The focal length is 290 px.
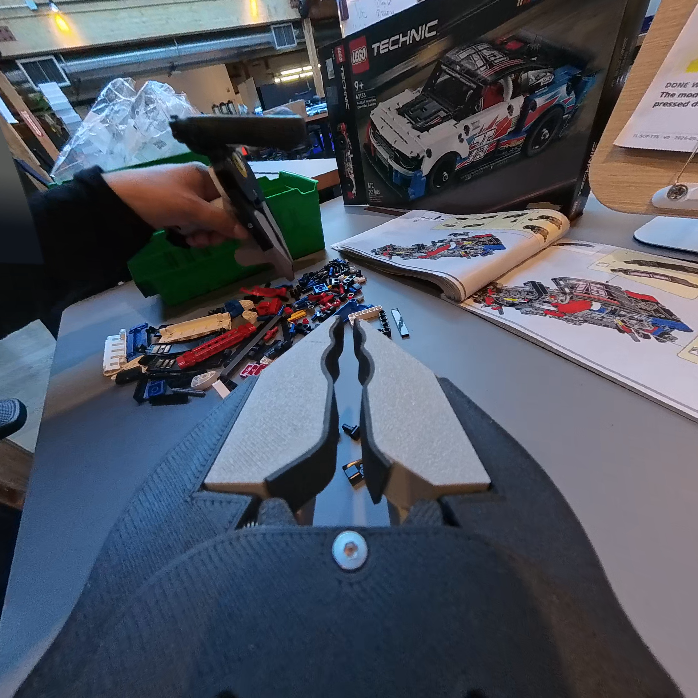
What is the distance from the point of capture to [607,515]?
0.500ft

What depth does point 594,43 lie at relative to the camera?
299mm

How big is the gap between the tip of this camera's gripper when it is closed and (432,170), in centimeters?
46.9

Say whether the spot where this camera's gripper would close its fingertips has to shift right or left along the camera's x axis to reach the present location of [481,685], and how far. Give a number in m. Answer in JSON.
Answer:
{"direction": "right", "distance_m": 0.017}

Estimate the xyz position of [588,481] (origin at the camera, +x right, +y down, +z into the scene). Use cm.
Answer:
(13.5, 7.5, 16.6)

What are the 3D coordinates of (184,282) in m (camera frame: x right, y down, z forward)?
(-0.242, -0.097, 0.430)

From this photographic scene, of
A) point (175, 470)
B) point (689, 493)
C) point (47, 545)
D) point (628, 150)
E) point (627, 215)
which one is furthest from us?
point (627, 215)

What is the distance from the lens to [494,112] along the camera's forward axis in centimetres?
39.2

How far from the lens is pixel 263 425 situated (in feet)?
0.255

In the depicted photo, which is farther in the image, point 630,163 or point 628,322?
point 630,163

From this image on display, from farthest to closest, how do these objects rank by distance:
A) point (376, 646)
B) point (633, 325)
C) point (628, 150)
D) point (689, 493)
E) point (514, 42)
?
point (514, 42) > point (628, 150) > point (633, 325) > point (689, 493) > point (376, 646)

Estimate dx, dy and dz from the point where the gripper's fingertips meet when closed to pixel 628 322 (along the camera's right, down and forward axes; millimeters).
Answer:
(234, -8, 92)

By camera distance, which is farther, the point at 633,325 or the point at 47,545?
the point at 633,325

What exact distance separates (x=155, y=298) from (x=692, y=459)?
2.037 ft

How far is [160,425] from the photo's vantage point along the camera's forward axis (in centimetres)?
26.4

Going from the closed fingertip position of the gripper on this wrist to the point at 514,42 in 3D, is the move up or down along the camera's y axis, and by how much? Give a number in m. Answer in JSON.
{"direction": "up", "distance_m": 0.342}

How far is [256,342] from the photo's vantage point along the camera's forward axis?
32.1 cm

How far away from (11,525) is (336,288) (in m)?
0.363

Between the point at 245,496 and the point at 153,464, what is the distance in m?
0.225

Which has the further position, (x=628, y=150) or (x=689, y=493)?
(x=628, y=150)

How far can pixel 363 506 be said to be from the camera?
0.179 m

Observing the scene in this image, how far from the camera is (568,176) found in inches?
14.57

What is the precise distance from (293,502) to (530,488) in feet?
0.175

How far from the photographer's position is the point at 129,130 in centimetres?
53.8

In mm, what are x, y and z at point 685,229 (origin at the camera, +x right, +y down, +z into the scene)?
(384, -137, 335)

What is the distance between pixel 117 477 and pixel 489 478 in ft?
0.912

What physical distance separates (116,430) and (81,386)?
0.115 metres
